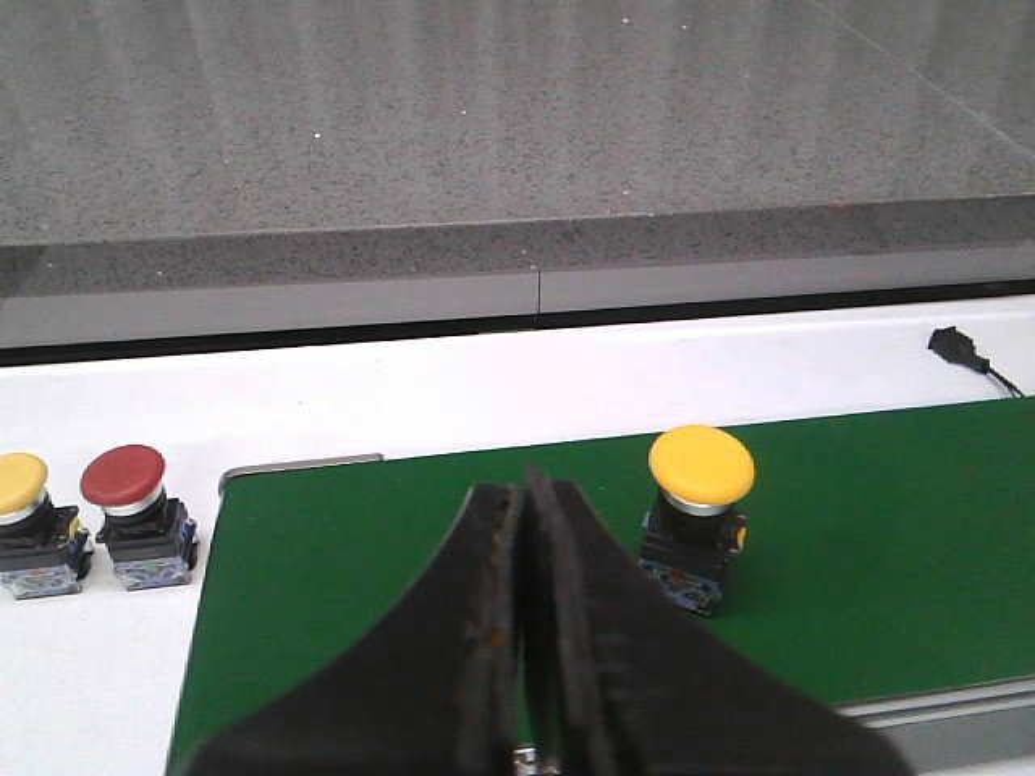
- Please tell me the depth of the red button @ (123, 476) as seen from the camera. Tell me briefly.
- From where the picture was taken, the red button @ (123, 476) is about 15 in away.
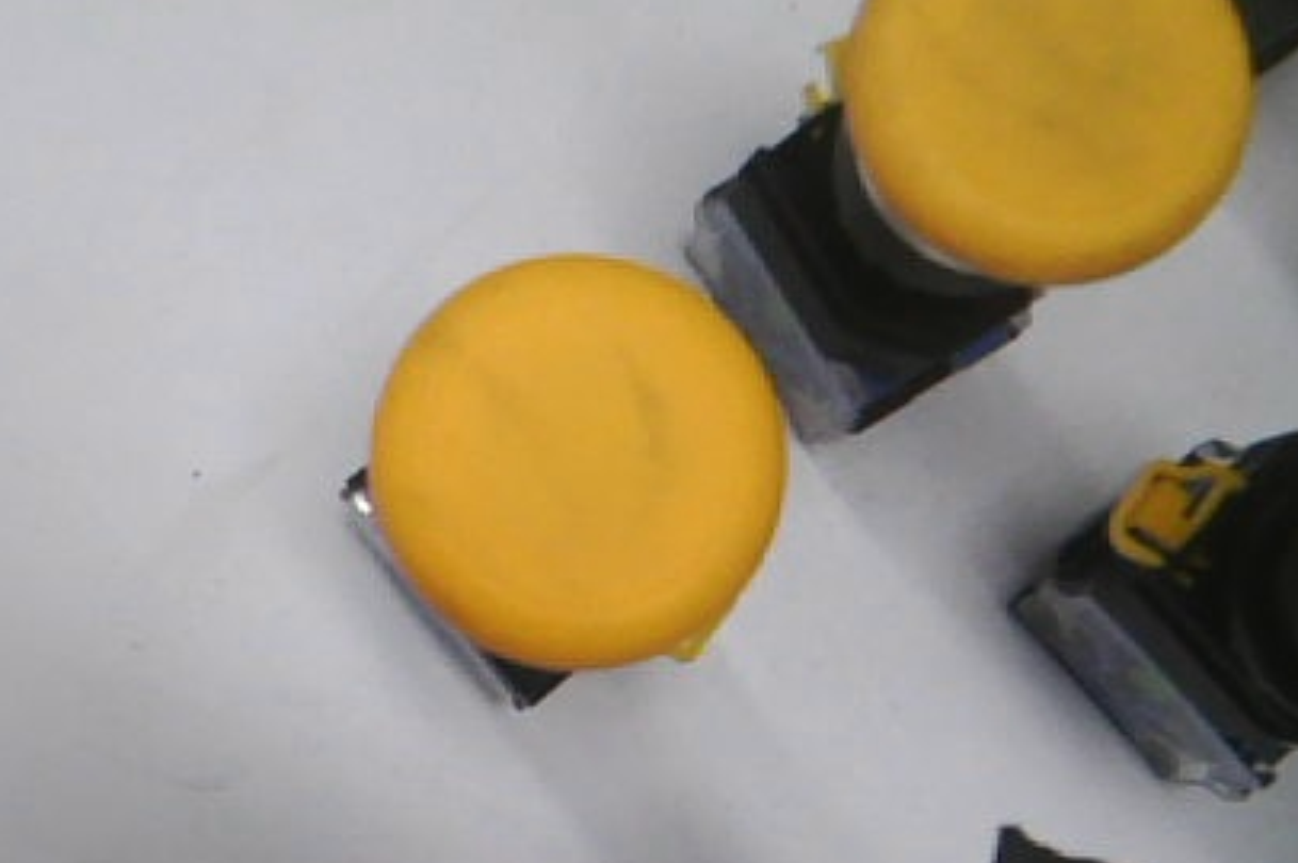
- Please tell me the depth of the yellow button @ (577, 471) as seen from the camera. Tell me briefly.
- From where the picture was taken, the yellow button @ (577, 471) is about 6 in away.
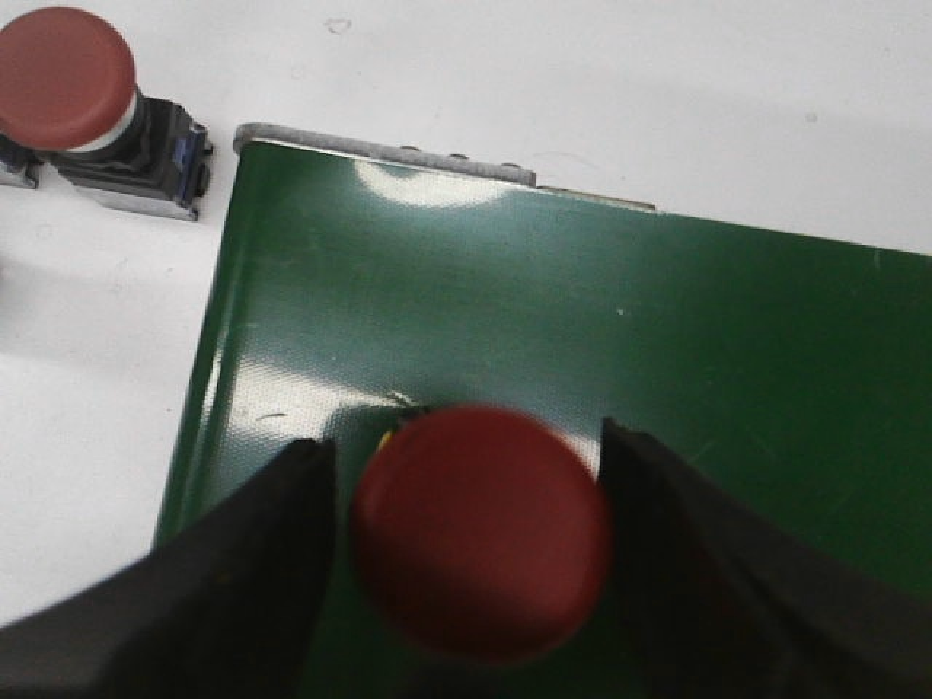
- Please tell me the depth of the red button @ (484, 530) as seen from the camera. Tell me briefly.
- From where the picture was taken, the red button @ (484, 530) is about 4 in away.
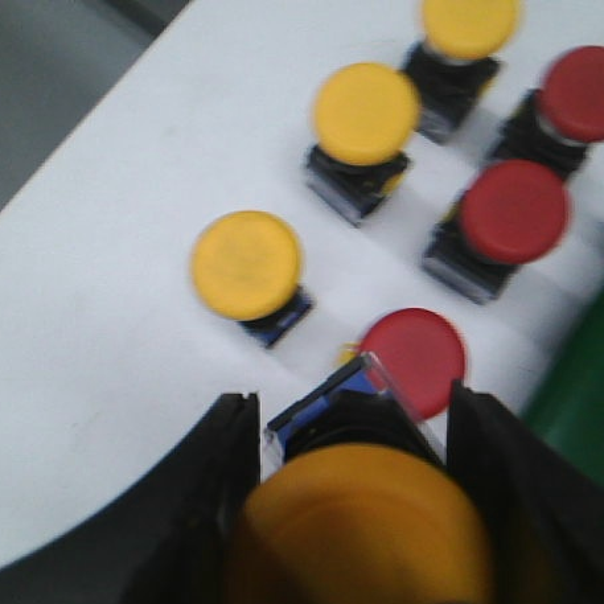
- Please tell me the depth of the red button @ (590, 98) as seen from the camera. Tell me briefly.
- From where the picture was taken, the red button @ (590, 98) is about 9 in away.
